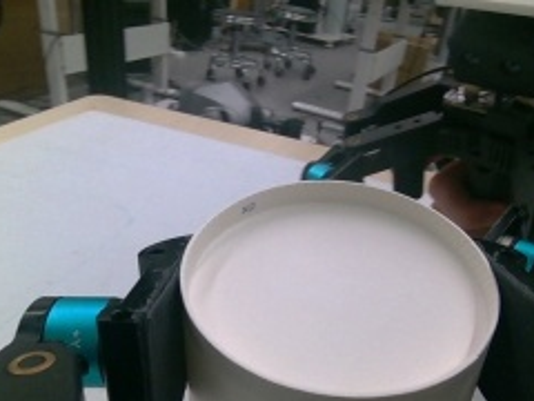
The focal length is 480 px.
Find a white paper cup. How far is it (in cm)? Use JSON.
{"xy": [339, 284], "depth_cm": 8.8}
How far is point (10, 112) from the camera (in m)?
2.240
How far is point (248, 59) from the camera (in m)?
3.534
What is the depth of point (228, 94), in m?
2.022
